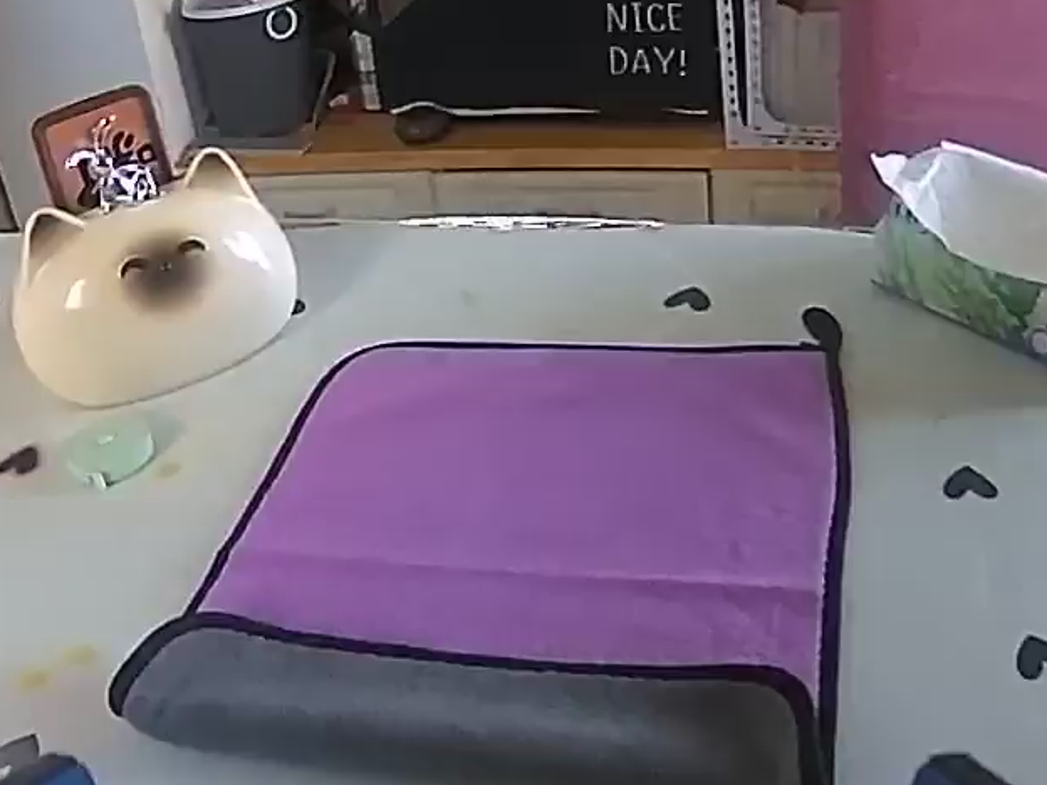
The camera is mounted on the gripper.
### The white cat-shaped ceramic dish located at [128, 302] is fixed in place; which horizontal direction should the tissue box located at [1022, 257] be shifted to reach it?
left

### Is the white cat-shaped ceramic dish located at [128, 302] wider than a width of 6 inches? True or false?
False

